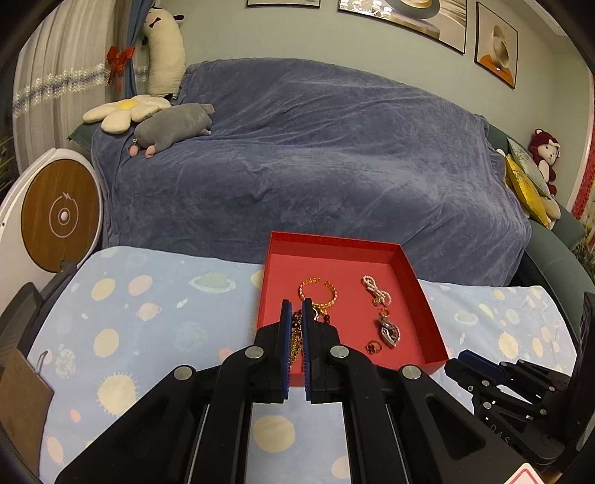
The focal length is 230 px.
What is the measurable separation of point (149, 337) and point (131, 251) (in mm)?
216

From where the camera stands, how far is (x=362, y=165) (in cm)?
86.3

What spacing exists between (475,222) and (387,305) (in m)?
0.778

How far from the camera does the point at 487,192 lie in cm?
90.7

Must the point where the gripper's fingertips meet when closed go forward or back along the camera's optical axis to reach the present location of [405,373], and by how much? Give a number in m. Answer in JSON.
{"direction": "back", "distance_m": 0.067}

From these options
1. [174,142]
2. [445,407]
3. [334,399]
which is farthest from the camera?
[174,142]

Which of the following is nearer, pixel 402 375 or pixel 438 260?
pixel 402 375

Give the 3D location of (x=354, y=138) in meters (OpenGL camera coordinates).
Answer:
(0.268, 0.540, -1.002)

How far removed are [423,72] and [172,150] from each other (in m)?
1.598

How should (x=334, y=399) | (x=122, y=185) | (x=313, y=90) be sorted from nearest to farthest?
(x=334, y=399)
(x=122, y=185)
(x=313, y=90)

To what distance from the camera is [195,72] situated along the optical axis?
3.347 feet

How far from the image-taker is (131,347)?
231 mm

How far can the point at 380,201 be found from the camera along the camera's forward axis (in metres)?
0.767

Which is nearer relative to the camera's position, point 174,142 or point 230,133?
point 174,142

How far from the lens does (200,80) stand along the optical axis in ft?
3.403

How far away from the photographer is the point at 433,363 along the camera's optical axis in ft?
0.725

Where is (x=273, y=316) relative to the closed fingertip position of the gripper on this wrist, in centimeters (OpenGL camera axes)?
(-3.5, -5.7, -18.1)

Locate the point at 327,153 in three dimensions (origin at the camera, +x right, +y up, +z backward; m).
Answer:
(0.123, 0.410, -0.918)

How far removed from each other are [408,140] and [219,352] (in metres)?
1.229

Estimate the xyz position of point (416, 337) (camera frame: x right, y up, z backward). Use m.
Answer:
(0.180, -0.134, -0.303)

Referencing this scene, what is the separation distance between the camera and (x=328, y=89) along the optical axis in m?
0.974

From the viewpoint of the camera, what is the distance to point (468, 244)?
80.1 cm

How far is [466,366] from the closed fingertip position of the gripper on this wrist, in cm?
15.1

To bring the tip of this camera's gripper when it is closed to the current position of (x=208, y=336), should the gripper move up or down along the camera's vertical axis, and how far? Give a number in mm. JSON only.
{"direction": "down", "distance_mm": 78}

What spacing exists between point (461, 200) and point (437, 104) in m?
0.760

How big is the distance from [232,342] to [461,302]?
41.3 centimetres

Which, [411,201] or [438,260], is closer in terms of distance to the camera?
[411,201]
